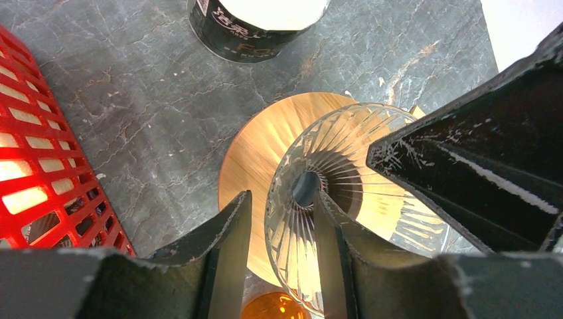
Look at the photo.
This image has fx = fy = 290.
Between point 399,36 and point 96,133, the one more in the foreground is point 96,133.
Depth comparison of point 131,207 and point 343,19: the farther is point 343,19.
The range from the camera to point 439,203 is 4.5 inches.
